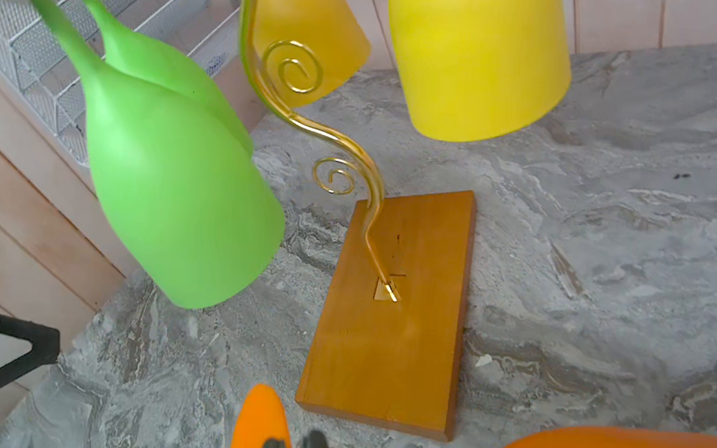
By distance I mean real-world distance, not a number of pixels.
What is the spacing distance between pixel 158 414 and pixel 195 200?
0.32 meters

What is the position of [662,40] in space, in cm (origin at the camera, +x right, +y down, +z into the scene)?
(32.2, -18.7, 53.5)

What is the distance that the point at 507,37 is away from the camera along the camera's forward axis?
0.21 metres

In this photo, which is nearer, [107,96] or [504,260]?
[107,96]

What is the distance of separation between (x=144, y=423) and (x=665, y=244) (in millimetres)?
479

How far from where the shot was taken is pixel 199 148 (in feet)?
0.65

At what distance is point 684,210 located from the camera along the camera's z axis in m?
0.39

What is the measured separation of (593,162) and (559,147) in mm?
36

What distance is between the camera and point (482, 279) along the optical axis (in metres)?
0.40

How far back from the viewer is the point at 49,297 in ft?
1.92

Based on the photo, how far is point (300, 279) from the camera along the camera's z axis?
47.9 centimetres

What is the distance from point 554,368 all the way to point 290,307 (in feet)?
0.79

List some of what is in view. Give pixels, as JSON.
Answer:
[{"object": "wine glass rack", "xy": [394, 327]}]

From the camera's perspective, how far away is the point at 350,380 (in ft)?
1.18

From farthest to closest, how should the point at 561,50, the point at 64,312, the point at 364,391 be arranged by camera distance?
the point at 64,312 > the point at 364,391 > the point at 561,50

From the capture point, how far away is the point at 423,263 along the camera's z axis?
16.12 inches

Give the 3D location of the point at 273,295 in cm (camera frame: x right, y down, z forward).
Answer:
(-9.7, 7.3, 47.7)

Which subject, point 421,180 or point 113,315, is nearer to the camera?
point 421,180
